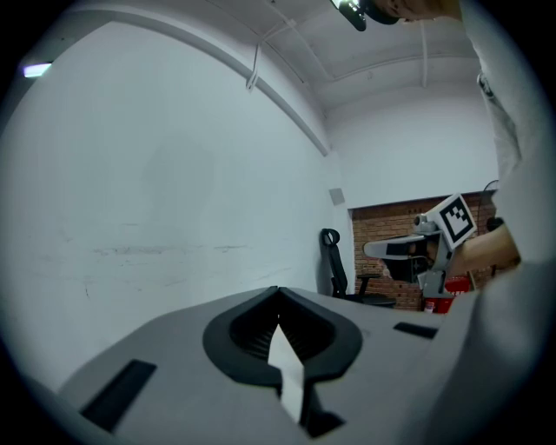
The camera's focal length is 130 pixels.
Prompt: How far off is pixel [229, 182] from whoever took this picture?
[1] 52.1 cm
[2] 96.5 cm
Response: [1] 52.1 cm

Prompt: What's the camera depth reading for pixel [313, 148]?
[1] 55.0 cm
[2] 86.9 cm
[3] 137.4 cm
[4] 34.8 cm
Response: [3] 137.4 cm

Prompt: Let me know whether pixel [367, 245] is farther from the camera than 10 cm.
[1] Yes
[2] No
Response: [1] Yes

